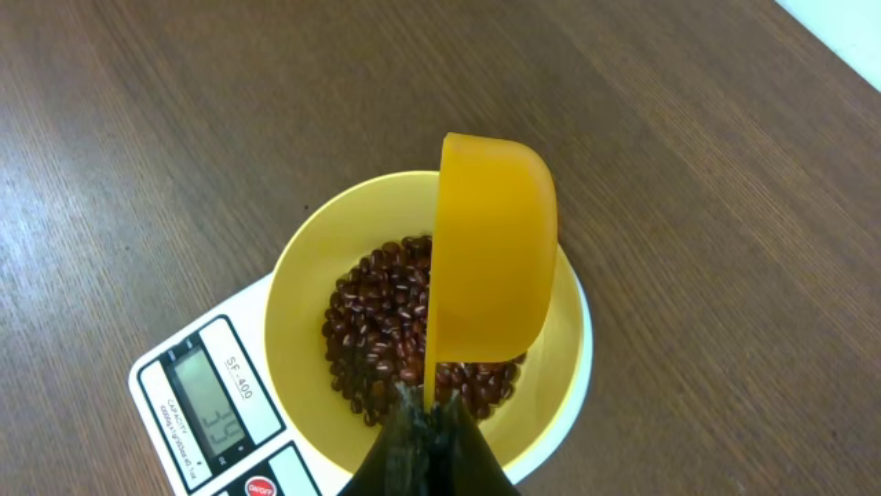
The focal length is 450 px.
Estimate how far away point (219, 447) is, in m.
0.214
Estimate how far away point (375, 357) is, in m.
0.197
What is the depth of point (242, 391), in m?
0.219
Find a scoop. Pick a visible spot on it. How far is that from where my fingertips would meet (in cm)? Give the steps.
Where the fingertips would meet: pixel (435, 411), depth ≈ 9.5 cm
Scoop: pixel (493, 250), depth ≈ 10.6 cm
Forward = object depth - fingertip depth = 10.6 - 9.5 = 1.1 cm
Right of the fingertips ≈ 1.4 cm
Down from the fingertips ≈ -3.4 cm
Total distance = sqrt(forward^2 + right^2 + down^2) = sqrt(1.1^2 + 1.4^2 + (-3.4)^2) = 3.8 cm
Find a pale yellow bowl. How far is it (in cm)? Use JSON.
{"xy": [380, 212], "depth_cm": 19.8}
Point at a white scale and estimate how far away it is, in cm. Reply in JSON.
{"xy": [234, 452], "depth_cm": 21.2}
